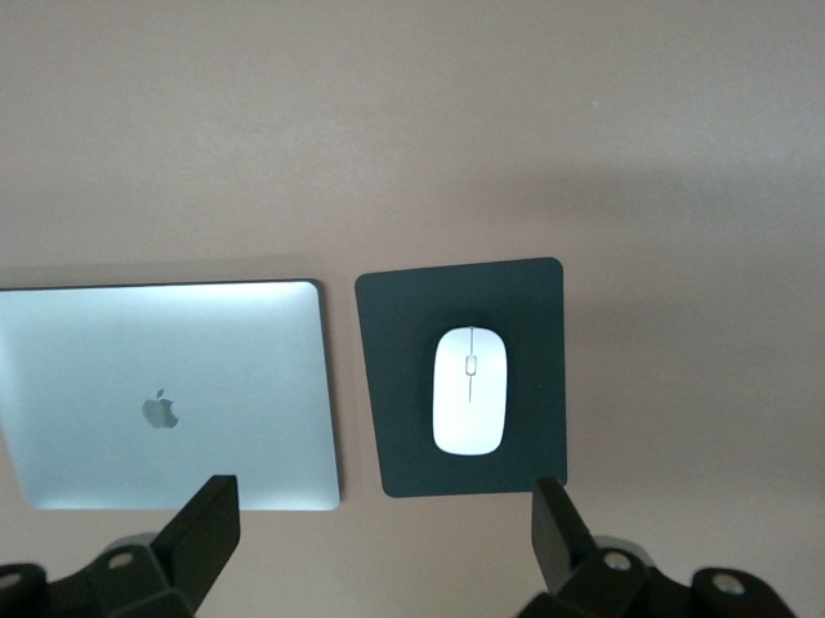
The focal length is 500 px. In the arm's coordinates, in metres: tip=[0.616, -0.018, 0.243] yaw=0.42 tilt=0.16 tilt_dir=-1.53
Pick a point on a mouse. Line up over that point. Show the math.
Mouse: at (469, 390)
Going straight down, the gripper lands at: (422, 318)
Gap right in the picture ≈ 0.037 m
Gap up in the picture ≈ -0.054 m
Picture right, in the arm's axes = (cos(yaw), sin(yaw)) = (cos(0.42), sin(0.42)) = (0.913, 0.408)
Picture up, in the arm's axes = (-sin(yaw), cos(yaw)) = (-0.408, 0.913)
Move = gap right * picture right + gap up * picture up = 0.037 * (0.913, 0.408) + (-0.054) * (-0.408, 0.913) = (0.056, -0.034) m
Goal = tip + move = (0.616, -0.018) + (0.056, -0.034) = (0.672, -0.052) m
Length of the move = sqrt(0.056^2 + (-0.034)^2) = 0.066 m
Lined up to begin with (within 0.02 m)? 0.066 >= 0.02, so no
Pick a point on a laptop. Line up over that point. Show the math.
Laptop: at (161, 393)
Going straight down, the gripper lands at: (422, 318)
Gap right in the picture ≈ -0.226 m
Gap up in the picture ≈ -0.064 m
Picture right, in the arm's axes = (cos(yaw), sin(yaw)) = (cos(0.42), sin(0.42)) = (0.913, 0.408)
Picture up, in the arm's axes = (-sin(yaw), cos(yaw)) = (-0.408, 0.913)
Move = gap right * picture right + gap up * picture up = -0.226 * (0.913, 0.408) + (-0.064) * (-0.408, 0.913) = (-0.180, -0.151) m
Goal = tip + move = (0.616, -0.018) + (-0.180, -0.151) = (0.436, -0.169) m
Length of the move = sqrt((-0.180)^2 + (-0.151)^2) = 0.235 m
Lined up to begin with (within 0.02 m)? 0.235 >= 0.02, so no
